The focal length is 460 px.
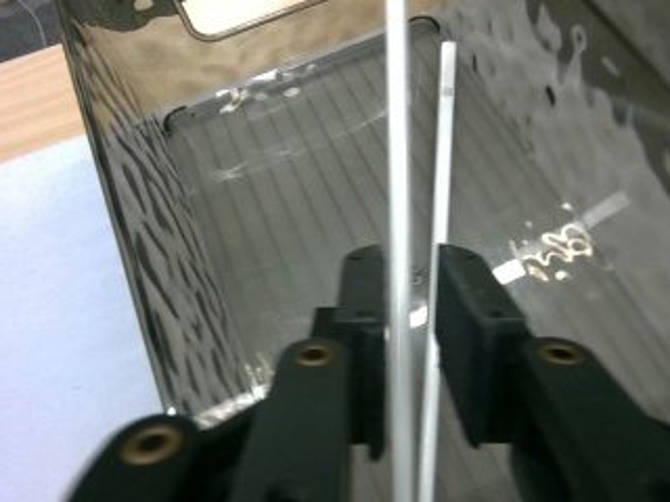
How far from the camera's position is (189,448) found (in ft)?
0.183

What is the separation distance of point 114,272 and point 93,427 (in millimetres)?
63

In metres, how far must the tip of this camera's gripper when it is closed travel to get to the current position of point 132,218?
0.078

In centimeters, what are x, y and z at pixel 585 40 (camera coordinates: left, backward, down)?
(-8.1, -14.1, -6.8)

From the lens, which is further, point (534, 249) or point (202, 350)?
point (534, 249)

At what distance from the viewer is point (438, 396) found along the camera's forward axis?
164mm

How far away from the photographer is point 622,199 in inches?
6.01

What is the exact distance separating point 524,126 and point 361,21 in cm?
9.8

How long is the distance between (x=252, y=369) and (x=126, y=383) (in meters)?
0.050

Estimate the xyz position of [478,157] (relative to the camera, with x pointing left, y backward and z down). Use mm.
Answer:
(-65, -200, -42)

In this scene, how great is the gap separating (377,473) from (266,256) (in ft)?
0.311

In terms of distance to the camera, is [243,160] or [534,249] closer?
[534,249]

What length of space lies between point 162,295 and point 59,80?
8.71 inches

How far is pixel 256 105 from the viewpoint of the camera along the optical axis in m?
0.226

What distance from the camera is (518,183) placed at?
0.633 ft

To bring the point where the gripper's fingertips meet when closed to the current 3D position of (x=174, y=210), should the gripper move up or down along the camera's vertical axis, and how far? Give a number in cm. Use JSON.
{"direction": "up", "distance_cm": 2.4}

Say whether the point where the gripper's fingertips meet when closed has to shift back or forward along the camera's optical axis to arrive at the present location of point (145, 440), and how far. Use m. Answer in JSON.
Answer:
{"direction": "back", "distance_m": 0.055}

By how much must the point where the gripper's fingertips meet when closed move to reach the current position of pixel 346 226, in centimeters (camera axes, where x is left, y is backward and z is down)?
(1.4, -8.3, -1.8)

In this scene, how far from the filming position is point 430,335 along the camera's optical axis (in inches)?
6.82

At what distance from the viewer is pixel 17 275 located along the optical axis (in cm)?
20.8

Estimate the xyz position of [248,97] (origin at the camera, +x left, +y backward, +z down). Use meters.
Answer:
(0.042, -0.229, -0.076)

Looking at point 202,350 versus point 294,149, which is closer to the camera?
point 202,350

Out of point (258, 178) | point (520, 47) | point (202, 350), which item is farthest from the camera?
point (258, 178)

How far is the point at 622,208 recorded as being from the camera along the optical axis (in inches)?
6.08

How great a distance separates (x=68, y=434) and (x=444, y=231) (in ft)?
0.545

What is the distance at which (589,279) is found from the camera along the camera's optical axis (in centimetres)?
17.4

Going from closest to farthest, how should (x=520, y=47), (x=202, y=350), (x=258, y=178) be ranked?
(x=202, y=350) < (x=520, y=47) < (x=258, y=178)
